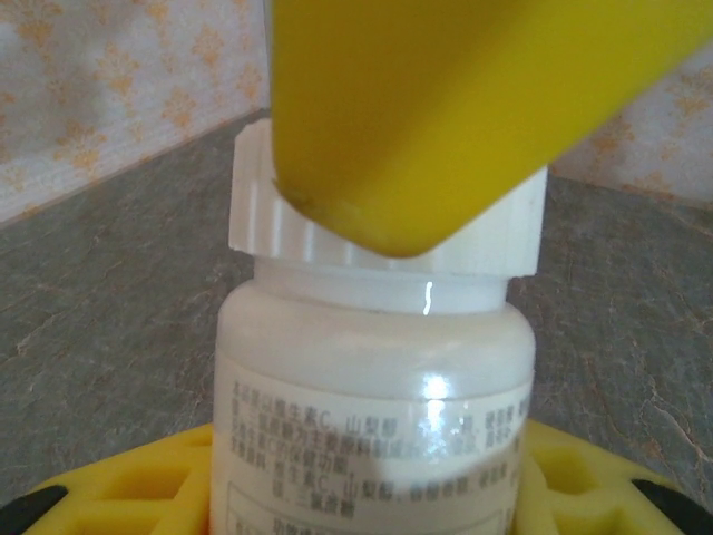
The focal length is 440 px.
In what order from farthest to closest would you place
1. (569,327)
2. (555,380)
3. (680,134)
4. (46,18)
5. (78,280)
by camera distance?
(680,134) → (46,18) → (78,280) → (569,327) → (555,380)

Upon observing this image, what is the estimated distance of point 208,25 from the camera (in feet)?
1.85

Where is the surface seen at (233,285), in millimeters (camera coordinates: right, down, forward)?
(-93, 14, 348)

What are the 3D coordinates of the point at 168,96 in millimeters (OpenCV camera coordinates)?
(-227, -215, 543)

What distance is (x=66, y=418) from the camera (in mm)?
252

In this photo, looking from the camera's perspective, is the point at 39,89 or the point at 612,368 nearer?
the point at 612,368

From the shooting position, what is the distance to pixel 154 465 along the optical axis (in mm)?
68

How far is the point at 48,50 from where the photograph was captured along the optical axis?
0.41 m

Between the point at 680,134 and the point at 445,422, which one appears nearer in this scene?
the point at 445,422

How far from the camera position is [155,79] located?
51.9 cm

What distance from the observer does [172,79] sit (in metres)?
0.54

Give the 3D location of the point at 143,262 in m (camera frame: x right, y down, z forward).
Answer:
(-0.175, -0.005, 0.368)

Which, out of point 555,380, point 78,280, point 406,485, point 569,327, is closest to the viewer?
point 406,485

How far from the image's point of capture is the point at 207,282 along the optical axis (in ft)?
1.15

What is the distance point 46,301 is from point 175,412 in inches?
6.17

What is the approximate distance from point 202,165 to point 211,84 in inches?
6.07

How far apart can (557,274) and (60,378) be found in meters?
0.38

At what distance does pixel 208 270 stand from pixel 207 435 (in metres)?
0.30

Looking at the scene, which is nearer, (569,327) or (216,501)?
(216,501)

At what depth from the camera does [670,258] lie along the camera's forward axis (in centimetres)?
39.9

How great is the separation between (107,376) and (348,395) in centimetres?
27.9

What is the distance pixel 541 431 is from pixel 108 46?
547mm

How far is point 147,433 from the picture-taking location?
246mm
